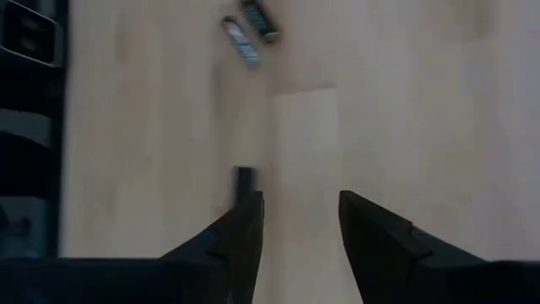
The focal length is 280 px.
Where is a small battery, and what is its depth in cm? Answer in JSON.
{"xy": [229, 22], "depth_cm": 20.2}
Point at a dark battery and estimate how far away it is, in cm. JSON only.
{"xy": [259, 19], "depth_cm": 19.1}
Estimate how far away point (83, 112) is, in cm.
24.4
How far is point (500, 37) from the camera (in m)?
0.158
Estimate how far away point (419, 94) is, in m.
0.168
